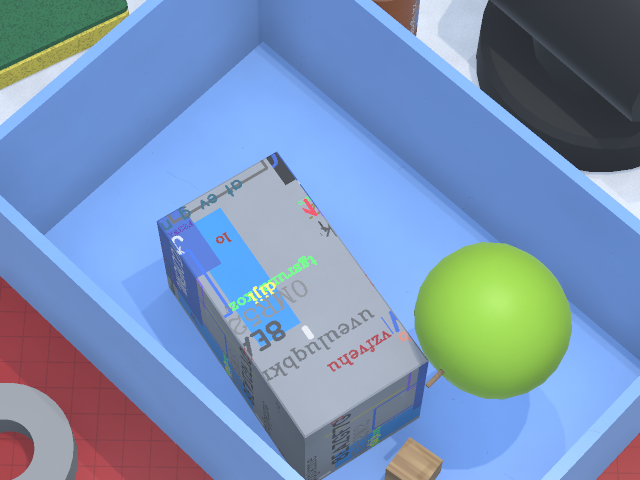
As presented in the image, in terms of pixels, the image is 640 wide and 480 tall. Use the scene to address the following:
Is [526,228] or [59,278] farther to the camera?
[526,228]

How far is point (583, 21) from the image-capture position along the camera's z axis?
0.877 m

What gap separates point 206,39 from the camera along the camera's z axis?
0.942m

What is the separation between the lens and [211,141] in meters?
0.974

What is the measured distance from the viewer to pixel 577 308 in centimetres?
93.5

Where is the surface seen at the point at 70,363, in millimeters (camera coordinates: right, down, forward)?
(-127, 63, 925)

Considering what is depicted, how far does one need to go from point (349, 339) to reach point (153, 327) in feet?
0.442

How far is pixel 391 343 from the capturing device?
838mm

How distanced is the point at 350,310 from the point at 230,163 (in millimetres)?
157

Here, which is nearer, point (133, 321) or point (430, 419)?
point (133, 321)

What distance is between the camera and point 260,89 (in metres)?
0.987

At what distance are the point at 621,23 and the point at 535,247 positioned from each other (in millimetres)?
125

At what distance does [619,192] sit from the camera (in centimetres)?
96.7

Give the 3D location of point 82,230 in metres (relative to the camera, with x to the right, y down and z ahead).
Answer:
(-0.125, -0.005, 0.952)

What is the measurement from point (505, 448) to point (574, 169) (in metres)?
0.154

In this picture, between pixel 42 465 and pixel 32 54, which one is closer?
pixel 42 465

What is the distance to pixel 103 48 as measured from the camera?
86.3 cm
